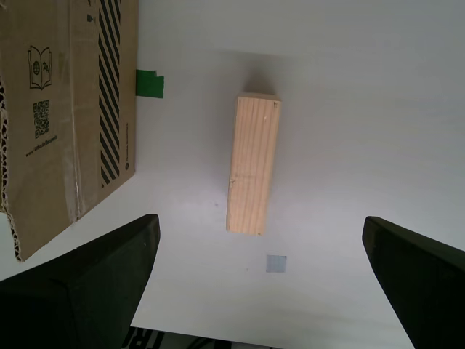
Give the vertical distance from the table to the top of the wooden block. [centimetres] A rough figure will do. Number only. 6
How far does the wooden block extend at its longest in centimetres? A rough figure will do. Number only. 12
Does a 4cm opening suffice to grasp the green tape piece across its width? yep
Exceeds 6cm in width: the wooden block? nope
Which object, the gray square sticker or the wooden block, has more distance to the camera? gray square sticker
